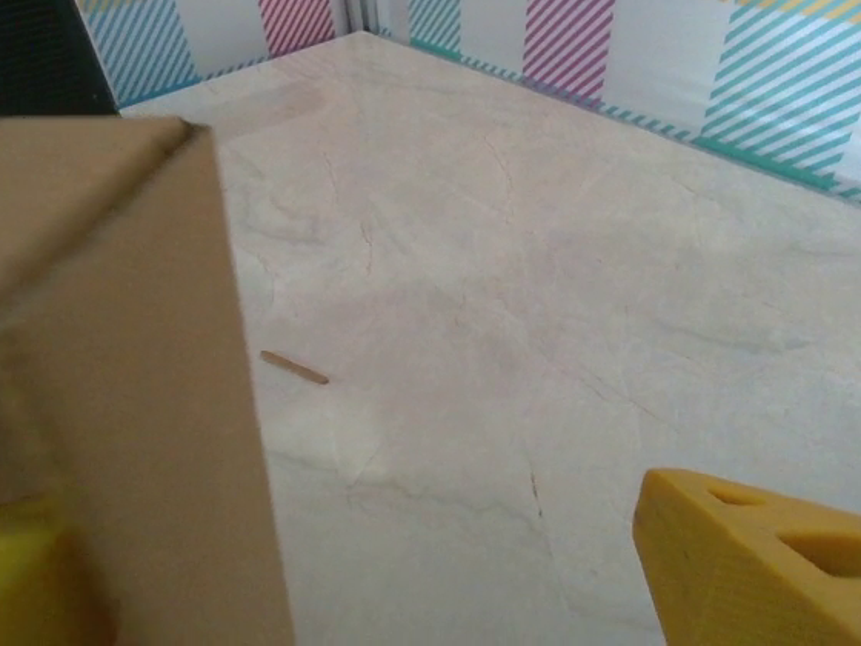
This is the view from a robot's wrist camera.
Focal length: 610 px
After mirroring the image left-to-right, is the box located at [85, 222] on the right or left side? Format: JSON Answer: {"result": "right"}
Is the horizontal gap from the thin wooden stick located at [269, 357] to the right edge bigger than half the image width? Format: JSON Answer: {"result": "yes"}
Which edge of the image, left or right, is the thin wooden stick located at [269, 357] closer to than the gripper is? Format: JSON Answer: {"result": "left"}
